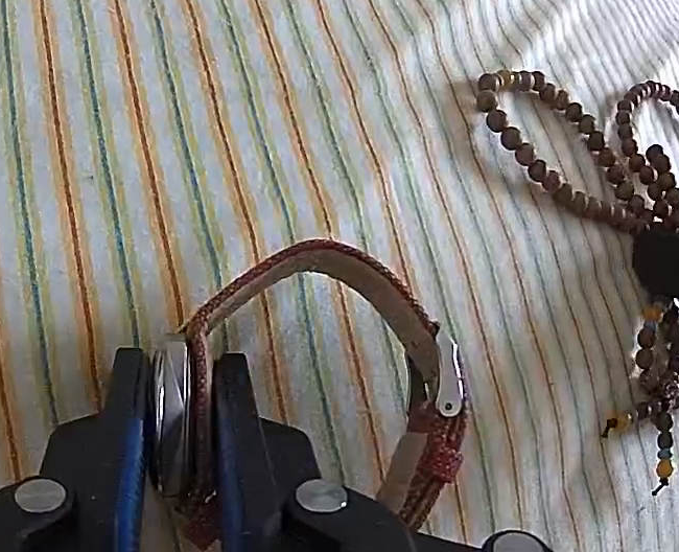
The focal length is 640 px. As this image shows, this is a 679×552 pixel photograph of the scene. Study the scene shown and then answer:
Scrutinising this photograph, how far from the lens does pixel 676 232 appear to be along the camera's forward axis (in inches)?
7.35

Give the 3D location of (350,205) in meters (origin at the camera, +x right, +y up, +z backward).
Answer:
(0.003, 0.017, -0.154)

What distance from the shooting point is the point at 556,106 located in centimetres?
20.3

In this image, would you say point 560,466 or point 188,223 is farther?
point 560,466

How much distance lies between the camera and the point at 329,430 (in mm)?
136

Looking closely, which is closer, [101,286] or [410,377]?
[101,286]

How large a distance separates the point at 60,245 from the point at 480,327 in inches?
4.04

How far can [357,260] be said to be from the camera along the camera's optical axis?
12.7cm

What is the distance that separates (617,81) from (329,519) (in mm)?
219

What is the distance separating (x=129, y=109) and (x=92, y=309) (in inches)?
1.89

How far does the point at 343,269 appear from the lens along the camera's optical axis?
128 millimetres

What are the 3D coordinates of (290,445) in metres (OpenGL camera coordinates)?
(-0.006, -0.025, -0.092)

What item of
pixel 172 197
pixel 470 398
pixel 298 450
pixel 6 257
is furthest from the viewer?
pixel 470 398

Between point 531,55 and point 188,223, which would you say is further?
point 531,55

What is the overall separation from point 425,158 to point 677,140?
0.14 m

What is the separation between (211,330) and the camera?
0.13m

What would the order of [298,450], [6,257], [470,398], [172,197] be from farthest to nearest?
1. [470,398]
2. [172,197]
3. [6,257]
4. [298,450]

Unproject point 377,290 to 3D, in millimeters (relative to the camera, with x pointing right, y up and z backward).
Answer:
(8, -3, -131)

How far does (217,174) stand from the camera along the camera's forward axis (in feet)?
0.46

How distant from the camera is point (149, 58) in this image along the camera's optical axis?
0.468 ft

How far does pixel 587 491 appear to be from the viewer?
0.543ft

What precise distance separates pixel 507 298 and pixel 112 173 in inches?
4.15
